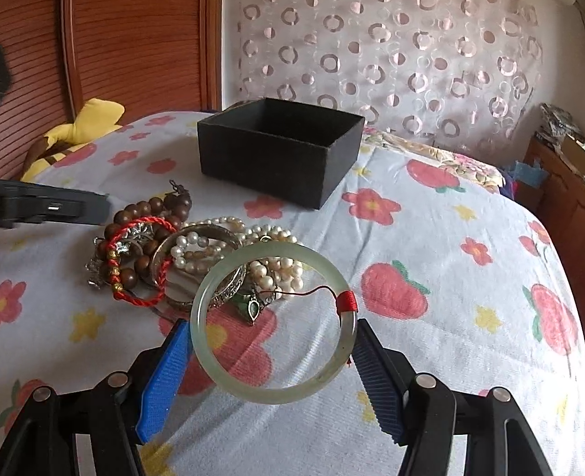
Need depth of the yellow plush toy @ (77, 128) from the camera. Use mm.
523
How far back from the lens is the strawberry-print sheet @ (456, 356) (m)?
0.138
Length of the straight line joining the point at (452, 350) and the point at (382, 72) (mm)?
2038
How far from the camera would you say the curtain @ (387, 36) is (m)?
1.488
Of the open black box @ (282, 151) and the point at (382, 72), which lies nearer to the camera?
open black box @ (282, 151)
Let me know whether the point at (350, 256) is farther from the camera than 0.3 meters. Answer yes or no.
no
